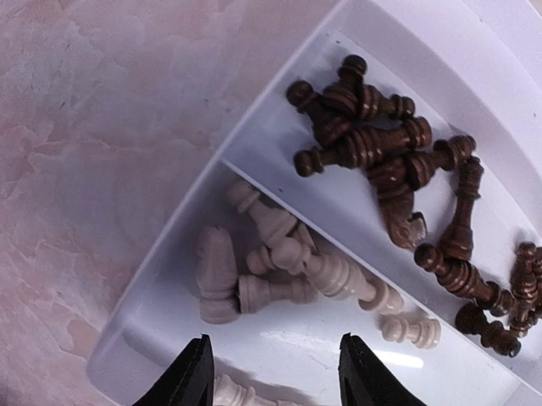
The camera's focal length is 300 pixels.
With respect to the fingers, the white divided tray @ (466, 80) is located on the right.
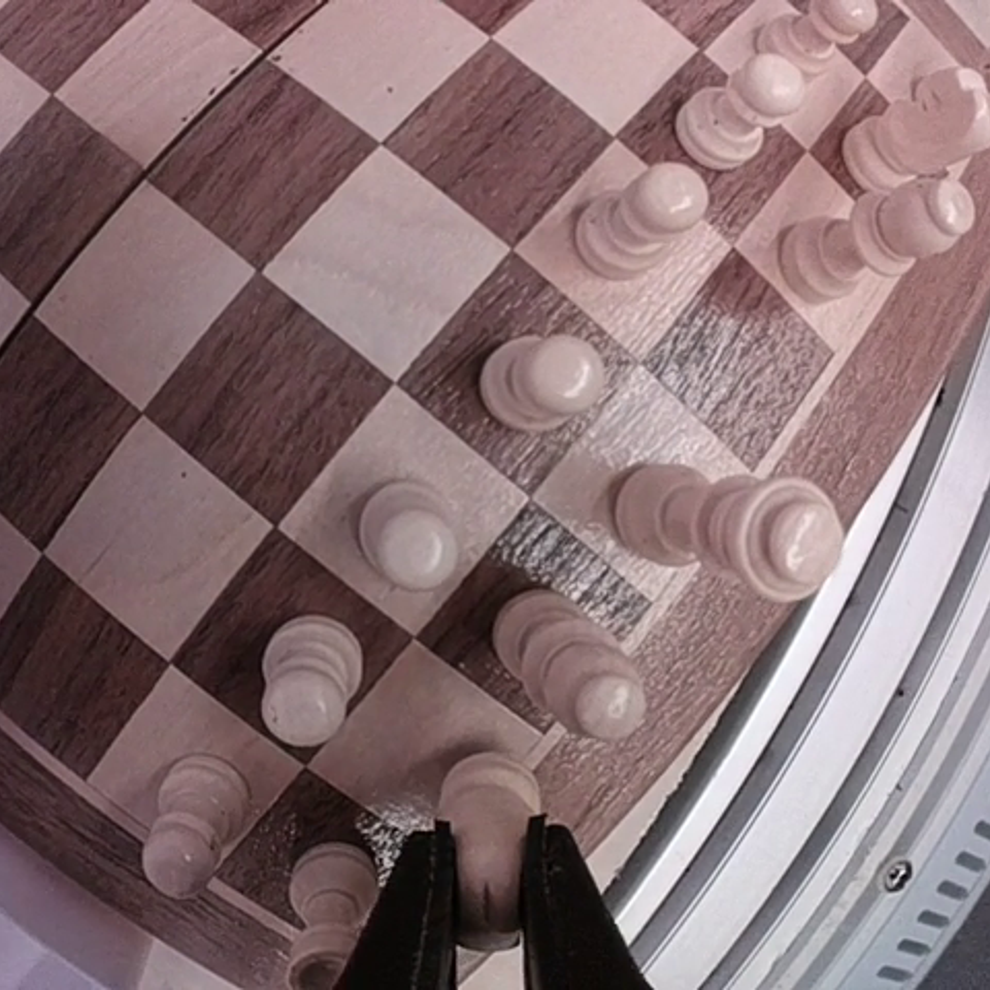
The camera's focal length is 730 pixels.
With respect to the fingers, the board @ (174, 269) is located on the left.
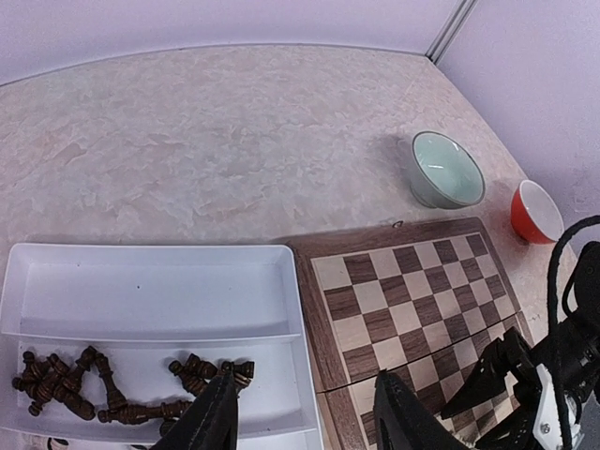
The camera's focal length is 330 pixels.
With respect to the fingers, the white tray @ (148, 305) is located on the left.
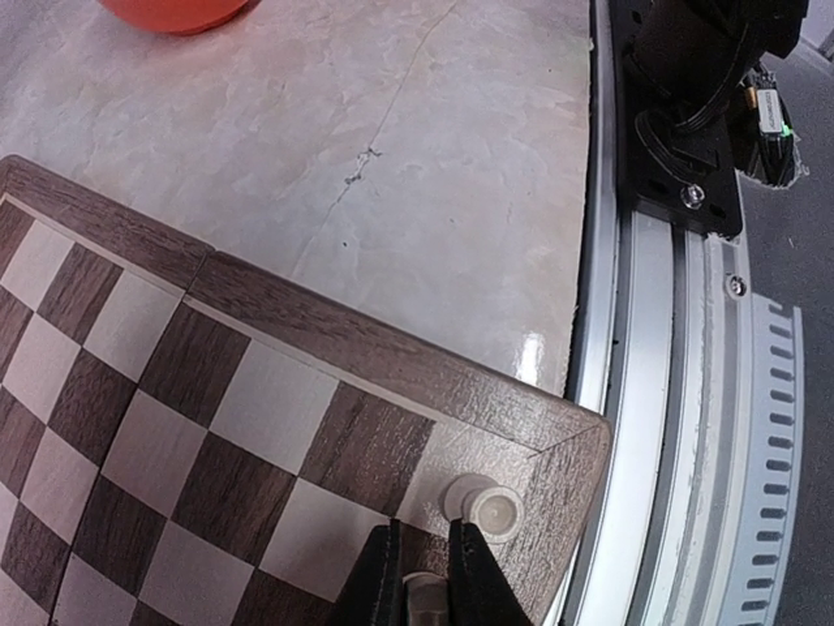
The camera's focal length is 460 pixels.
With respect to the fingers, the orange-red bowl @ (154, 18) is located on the left.
